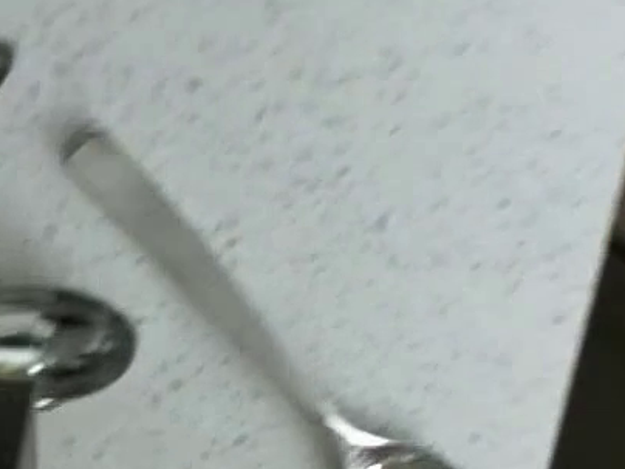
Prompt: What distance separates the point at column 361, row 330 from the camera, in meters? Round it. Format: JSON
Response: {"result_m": 0.29}

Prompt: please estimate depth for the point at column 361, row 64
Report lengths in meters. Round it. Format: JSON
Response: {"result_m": 0.27}

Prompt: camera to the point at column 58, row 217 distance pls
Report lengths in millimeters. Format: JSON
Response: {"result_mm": 263}

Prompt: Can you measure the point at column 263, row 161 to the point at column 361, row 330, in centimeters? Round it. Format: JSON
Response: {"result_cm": 5}

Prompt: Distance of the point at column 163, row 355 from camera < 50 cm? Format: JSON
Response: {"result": true}

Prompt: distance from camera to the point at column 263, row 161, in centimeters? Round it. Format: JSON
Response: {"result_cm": 27}

